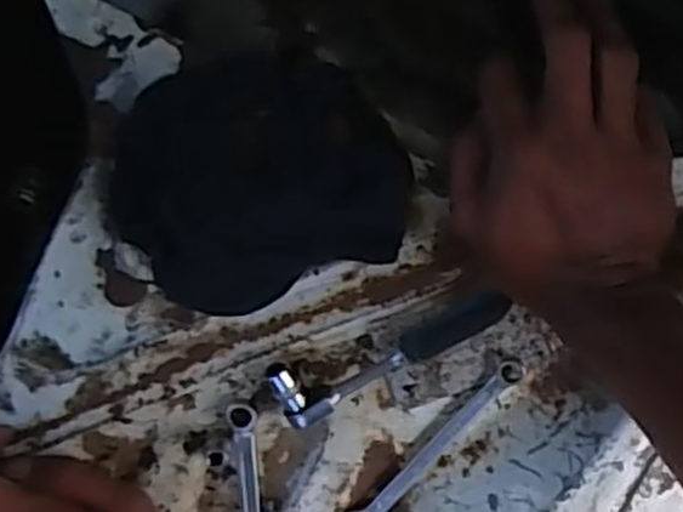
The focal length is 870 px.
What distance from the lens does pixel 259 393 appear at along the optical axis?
48.2cm

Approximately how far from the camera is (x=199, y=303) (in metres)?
0.46

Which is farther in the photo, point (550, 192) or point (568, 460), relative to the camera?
point (568, 460)

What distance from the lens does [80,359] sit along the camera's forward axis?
1.504 ft

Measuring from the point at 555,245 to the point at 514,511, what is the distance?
148mm

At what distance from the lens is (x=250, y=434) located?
482 mm

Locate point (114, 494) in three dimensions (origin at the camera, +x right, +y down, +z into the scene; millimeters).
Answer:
(-117, 123, 454)

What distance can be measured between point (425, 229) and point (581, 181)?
3.59 inches

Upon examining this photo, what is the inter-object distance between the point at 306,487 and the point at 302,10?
0.28 meters

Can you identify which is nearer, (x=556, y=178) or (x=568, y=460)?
(x=556, y=178)

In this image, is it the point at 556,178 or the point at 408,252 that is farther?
the point at 408,252

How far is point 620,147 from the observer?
0.41 m

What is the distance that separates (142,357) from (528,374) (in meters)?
0.21

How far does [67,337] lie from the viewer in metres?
0.46

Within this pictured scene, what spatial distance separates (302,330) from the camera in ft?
1.55

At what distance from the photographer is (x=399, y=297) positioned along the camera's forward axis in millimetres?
471

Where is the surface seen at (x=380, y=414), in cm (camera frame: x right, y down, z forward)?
(2.2, 8.8, 48.5)

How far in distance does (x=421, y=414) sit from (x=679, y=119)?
27.6 cm

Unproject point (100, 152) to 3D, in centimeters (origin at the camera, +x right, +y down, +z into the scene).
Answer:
(-12.5, -5.4, 45.5)

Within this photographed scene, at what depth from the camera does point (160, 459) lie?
0.48 metres

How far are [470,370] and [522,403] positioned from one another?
3.5cm
